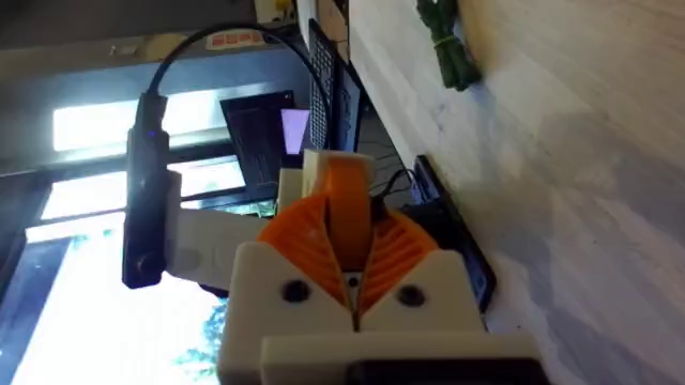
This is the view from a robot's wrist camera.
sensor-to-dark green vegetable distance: 1.1 feet.
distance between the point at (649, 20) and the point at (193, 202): 11.4 feet.
